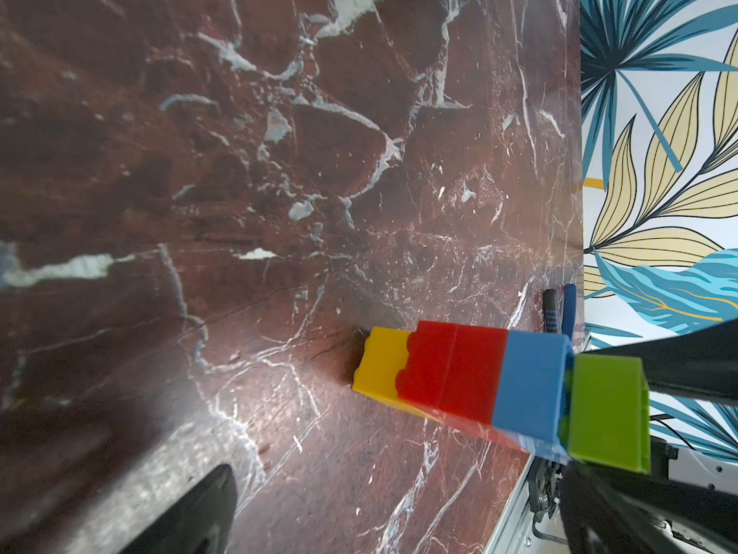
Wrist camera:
> You're looking through the wrist camera. How would you move to aim straight at the lime-green brick?
A) 7 centimetres to the left, 1 centimetre up B) 7 centimetres to the right, 1 centimetre up
B
> Next target the blue block near x=531, y=405: what gripper-frame move gets the fingertips there?
A) 4 centimetres to the right, 1 centimetre up, 1 centimetre forward B) 4 centimetres to the left, 1 centimetre up, 1 centimetre forward
A
